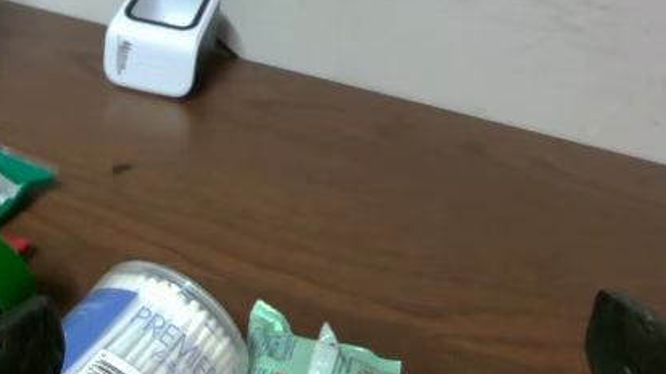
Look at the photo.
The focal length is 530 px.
Figure out whether the point at [661, 207] or the point at [68, 218] is nearer the camera. point at [68, 218]
distance camera the point at [286, 241]
In meters, please. 0.371
What is the distance between the camera and the point at [447, 369]? In meters, please. 0.312
If I'm looking through this camera, how far away is the point at [507, 113]? In meters, please. 0.615
What's the z-distance of the point at [171, 113] from the camera? In meters, please. 0.480
Estimate the camera's range to the point at [384, 86]. In meters, please. 0.617
How long would a straight line from the point at [384, 86] to the point at [661, 207] be? In meters, please. 0.312
Determine the distance from the point at [507, 113] to the point at [286, 241]. In meters, please. 0.361
